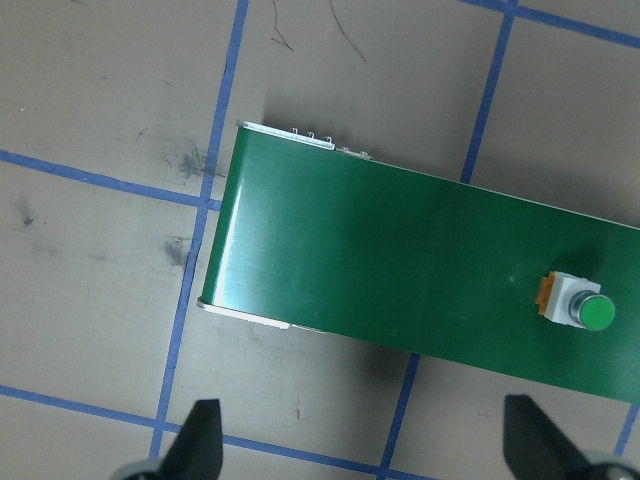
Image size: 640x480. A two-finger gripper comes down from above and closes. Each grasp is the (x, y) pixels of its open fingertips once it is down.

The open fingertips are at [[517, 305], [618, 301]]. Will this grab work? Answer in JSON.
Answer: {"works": true}

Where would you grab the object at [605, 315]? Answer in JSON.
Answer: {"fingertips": [[565, 345], [575, 249]]}

